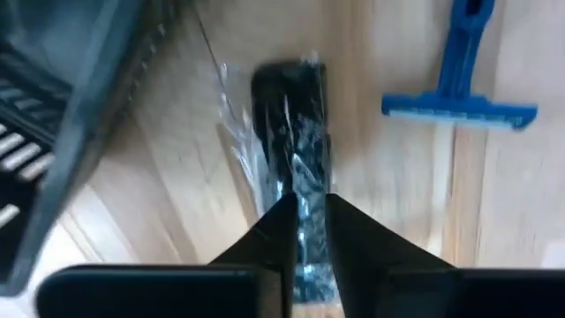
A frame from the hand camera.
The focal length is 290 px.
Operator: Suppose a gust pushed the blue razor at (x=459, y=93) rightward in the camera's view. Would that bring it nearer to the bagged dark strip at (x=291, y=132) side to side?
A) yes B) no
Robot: B
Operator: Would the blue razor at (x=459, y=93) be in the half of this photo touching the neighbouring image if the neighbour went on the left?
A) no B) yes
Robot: A
